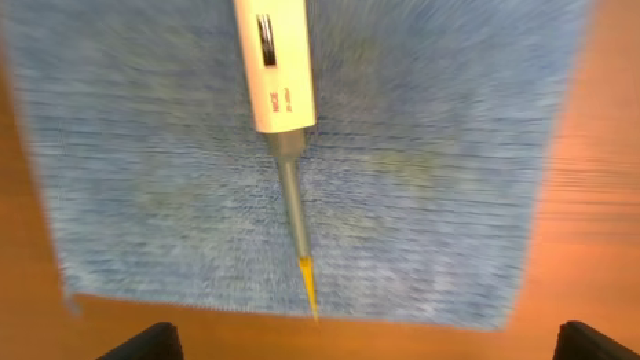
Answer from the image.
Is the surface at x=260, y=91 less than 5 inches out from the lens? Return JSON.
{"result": false}

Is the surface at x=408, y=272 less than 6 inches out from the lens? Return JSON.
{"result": false}

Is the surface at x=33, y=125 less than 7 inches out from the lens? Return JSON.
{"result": false}

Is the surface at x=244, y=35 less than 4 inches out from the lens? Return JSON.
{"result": false}

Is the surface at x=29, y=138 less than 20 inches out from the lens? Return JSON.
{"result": true}

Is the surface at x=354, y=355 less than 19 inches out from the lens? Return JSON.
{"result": true}

